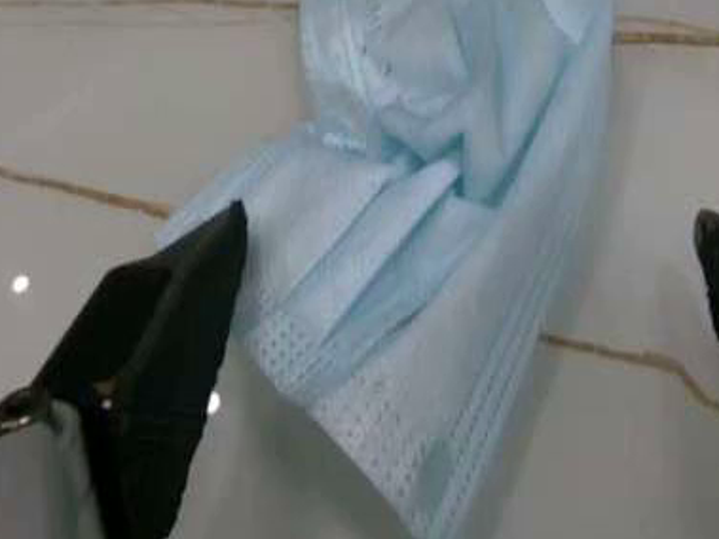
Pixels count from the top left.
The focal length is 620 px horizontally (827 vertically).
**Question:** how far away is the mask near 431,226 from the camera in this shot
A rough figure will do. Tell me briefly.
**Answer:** Roughly 134 mm.

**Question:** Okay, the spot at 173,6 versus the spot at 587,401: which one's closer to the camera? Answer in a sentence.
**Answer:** The spot at 587,401 is the nearer one.

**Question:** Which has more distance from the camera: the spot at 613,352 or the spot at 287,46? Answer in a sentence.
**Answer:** I think the spot at 287,46.

